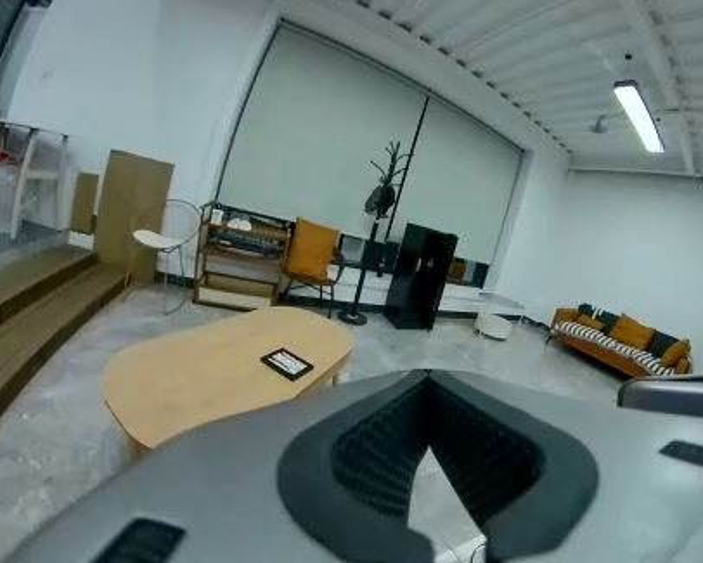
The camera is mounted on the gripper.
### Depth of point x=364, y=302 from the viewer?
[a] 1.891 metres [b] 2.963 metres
b

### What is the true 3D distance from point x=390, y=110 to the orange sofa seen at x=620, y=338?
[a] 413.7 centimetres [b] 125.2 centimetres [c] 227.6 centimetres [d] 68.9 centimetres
a

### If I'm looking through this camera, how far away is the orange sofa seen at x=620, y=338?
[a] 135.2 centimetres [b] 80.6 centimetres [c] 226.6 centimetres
c

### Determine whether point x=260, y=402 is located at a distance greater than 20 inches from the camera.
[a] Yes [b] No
a

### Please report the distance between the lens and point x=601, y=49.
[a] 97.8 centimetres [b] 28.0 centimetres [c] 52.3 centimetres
a

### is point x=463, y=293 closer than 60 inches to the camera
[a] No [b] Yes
a

